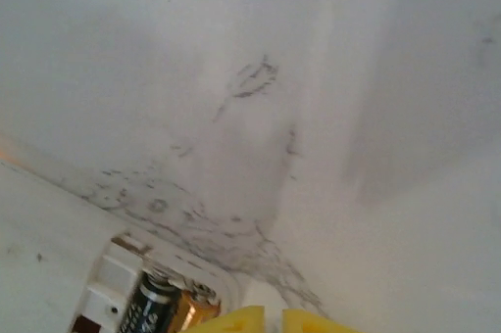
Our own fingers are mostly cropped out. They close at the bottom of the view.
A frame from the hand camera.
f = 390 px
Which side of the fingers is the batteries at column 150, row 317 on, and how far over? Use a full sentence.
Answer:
With respect to the gripper tips, the lateral displacement of the batteries at column 150, row 317 is 32 millimeters left.
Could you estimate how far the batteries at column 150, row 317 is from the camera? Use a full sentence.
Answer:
Along the camera's viewing axis, the batteries at column 150, row 317 are 99 millimeters out.
